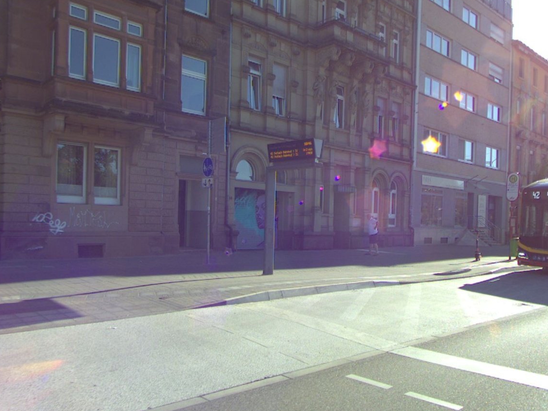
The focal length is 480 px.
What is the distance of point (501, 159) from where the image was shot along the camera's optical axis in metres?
37.0

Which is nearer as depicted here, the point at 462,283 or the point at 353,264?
the point at 462,283

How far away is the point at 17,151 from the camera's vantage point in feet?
44.2

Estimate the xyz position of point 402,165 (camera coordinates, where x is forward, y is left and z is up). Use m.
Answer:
(27.48, -7.24, 2.14)

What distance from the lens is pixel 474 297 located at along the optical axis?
399 inches

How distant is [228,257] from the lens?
54.1 ft

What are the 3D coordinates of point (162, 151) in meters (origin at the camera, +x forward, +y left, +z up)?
(16.65, 3.92, 1.81)

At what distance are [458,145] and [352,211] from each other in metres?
12.3

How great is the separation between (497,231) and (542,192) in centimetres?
2272

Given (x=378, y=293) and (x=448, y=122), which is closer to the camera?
(x=378, y=293)

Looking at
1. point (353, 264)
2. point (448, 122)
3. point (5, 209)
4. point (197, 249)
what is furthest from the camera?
point (448, 122)

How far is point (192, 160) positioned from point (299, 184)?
18.5 ft

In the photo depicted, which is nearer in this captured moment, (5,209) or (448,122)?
(5,209)

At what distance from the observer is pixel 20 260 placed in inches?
520

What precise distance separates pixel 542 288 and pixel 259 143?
38.2 ft

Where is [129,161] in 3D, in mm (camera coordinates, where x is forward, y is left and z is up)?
(15822, 4802, 1398)

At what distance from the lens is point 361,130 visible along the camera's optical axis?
80.1ft

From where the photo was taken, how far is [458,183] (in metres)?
31.9

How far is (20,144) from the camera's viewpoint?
13.6 m

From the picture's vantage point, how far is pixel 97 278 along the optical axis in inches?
400

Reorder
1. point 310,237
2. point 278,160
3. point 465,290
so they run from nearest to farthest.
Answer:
1. point 465,290
2. point 278,160
3. point 310,237

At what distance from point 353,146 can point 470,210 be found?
14586mm

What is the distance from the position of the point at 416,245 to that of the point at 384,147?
5705 millimetres
